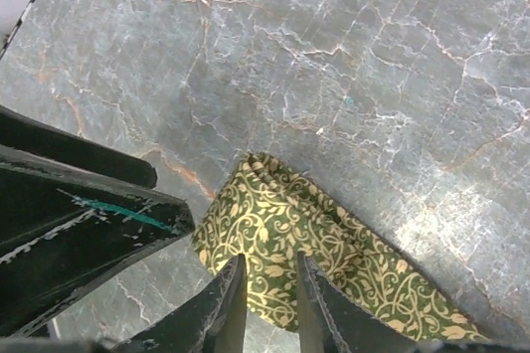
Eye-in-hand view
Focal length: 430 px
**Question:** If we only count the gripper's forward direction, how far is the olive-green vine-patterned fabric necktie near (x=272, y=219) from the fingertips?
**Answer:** 2.1 cm

